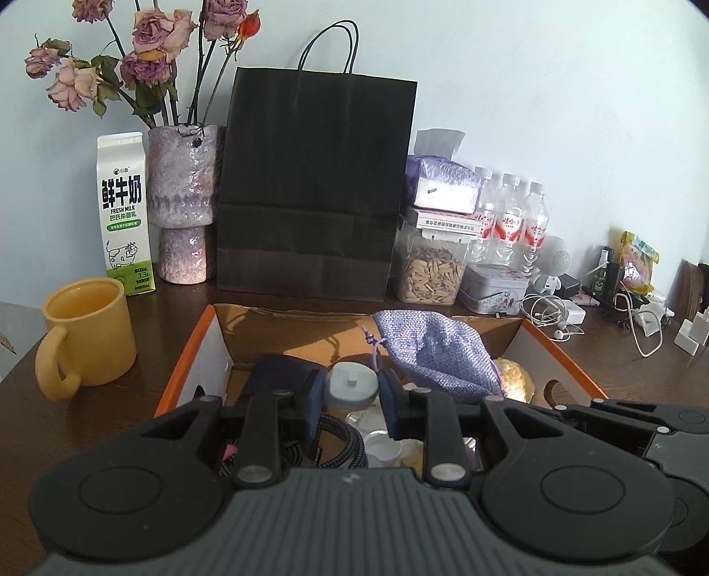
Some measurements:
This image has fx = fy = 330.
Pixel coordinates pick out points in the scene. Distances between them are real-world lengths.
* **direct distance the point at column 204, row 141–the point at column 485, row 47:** 52cm
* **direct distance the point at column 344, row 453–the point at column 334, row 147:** 38cm
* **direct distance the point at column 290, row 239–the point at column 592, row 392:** 41cm
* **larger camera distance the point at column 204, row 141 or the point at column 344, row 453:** The point at column 204, row 141
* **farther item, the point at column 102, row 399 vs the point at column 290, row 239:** The point at column 290, row 239
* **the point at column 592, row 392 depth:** 23cm
